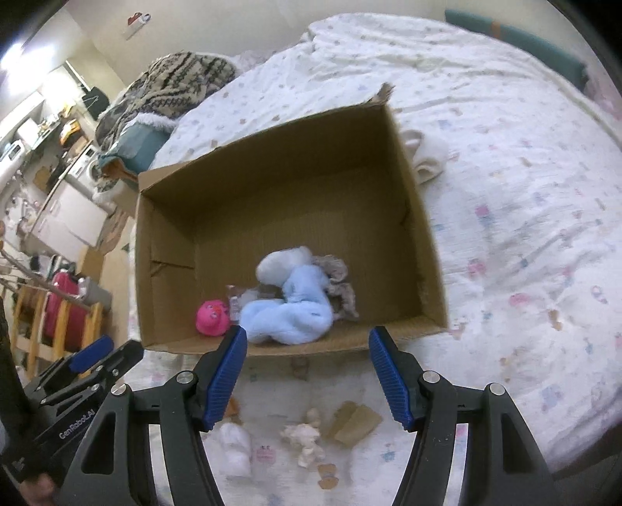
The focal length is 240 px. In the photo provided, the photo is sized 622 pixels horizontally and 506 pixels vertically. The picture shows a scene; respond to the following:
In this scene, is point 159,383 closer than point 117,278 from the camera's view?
Yes

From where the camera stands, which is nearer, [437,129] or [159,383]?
[159,383]

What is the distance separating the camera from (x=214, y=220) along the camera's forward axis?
1.005ft

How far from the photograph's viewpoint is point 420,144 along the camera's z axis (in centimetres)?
23.6

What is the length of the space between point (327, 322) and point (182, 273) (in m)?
0.211

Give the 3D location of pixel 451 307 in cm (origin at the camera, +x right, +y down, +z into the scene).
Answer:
(14.3, 3.8, 20.9)

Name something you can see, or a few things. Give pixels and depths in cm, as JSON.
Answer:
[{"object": "grey cloth", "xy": [342, 288], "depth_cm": 23.9}, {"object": "open cardboard box", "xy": [272, 164], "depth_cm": 23.2}, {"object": "cream figure toy", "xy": [307, 440], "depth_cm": 15.7}, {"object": "white folded cloth", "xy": [426, 156], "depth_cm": 23.2}, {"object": "light blue plush toy", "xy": [292, 311], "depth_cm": 18.1}, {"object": "pink plush duck", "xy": [212, 317], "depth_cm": 25.2}]

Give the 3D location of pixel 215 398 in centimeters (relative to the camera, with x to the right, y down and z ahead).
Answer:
(-3.3, 4.5, 7.1)

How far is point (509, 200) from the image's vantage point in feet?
0.697

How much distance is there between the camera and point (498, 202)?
0.219 m

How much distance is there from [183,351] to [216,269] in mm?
135

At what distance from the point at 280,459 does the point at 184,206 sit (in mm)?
322

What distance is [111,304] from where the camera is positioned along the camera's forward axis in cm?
124.2

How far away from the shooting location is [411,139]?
0.245 metres

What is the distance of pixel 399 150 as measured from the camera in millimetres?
158

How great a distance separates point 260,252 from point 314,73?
26.36 inches

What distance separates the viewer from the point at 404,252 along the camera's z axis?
9.21 inches

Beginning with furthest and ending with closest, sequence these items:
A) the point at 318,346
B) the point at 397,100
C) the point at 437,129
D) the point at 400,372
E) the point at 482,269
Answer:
1. the point at 397,100
2. the point at 437,129
3. the point at 482,269
4. the point at 318,346
5. the point at 400,372
